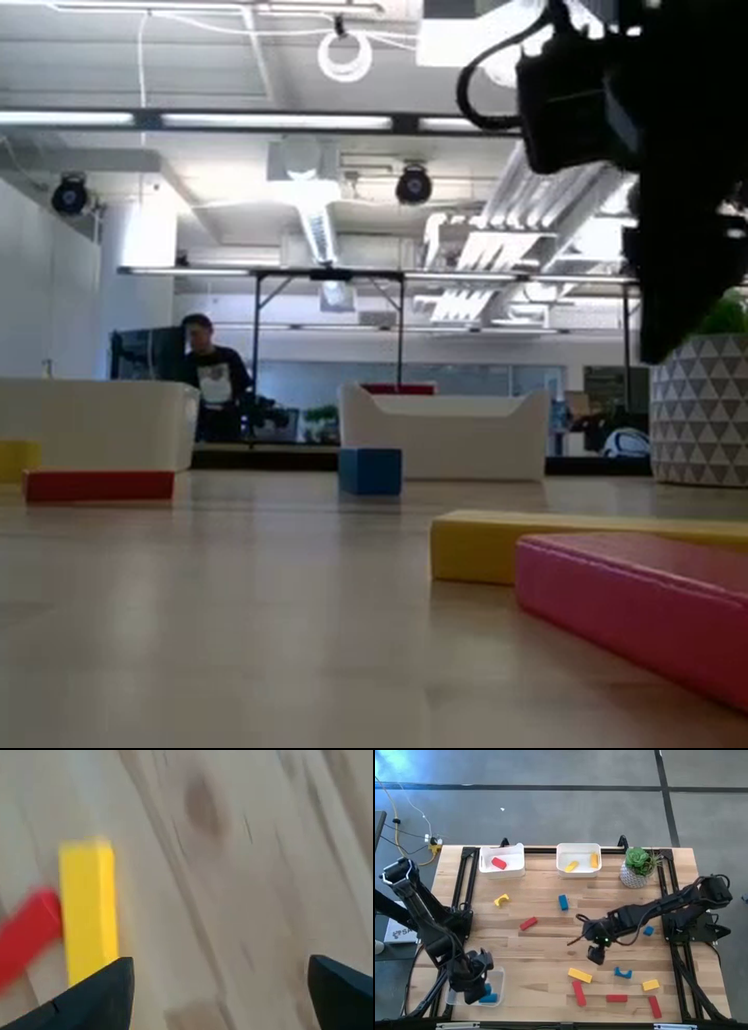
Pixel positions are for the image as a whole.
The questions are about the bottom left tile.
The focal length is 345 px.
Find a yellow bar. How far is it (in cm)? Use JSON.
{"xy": [88, 905], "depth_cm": 19.5}
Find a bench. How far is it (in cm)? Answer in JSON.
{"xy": [270, 857], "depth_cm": 17.5}
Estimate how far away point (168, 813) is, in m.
0.190
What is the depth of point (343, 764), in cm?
16.0
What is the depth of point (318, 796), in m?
0.165
